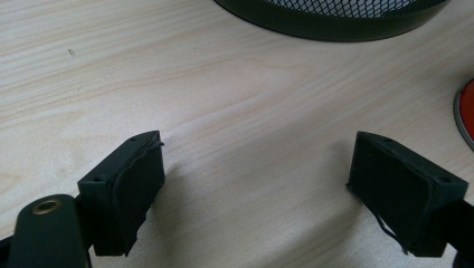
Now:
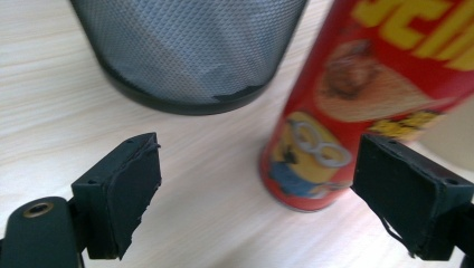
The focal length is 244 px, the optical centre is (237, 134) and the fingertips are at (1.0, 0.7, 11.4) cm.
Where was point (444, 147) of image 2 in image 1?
out of view
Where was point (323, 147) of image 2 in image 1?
out of view
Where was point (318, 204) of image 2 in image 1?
out of view
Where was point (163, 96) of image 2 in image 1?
[300, 8]
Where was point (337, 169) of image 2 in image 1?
out of view
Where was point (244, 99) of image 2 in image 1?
[418, 17]
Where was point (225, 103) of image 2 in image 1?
[391, 21]
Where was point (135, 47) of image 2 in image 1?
out of view
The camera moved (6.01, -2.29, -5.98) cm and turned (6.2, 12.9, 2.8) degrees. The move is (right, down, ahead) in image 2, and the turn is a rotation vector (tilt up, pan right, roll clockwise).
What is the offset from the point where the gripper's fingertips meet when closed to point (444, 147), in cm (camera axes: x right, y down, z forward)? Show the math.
In image 1: out of view, so can't triangulate
Estimated depth ≈ 21.9 cm
Right of the camera ≈ 18.9 cm
Down from the camera ≈ 1.3 cm
From the fingertips = (right, down, depth) − fingertips = (18.9, 1.3, 21.9) − (1.0, 0.7, 11.4) = (17.9, 0.6, 10.5) cm
Between the fingers? no
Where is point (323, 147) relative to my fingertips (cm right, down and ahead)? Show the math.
In image 1: out of view, so can't triangulate
Estimated depth ≈ 12.2 cm
Right of the camera = (x − centre x) × depth / focal length = (323 − 237) × 12.2 / 244 = 4.3 cm
Down from the camera = (y − centre y) × depth / focal length = (147 − 134) × 12.2 / 244 = 0.7 cm
From the fingertips = (right, down, depth) − fingertips = (4.3, 0.7, 12.2) − (1.0, 0.7, 11.4) = (3.3, 0.0, 0.8) cm
Between the fingers? maybe
